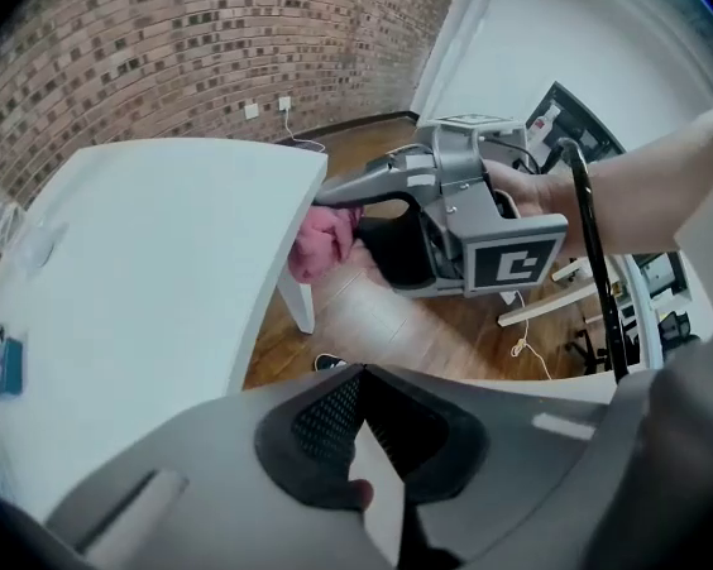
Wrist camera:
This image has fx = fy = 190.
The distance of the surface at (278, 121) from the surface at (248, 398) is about 65 inches.
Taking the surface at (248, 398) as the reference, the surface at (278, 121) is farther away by 39 inches.
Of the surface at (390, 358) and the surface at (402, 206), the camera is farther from the surface at (402, 206).
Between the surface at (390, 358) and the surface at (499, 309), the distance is 32 inches.
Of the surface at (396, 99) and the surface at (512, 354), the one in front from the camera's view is the surface at (512, 354).
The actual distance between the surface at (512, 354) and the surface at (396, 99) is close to 109 inches.
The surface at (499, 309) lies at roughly 41 inches from the camera.
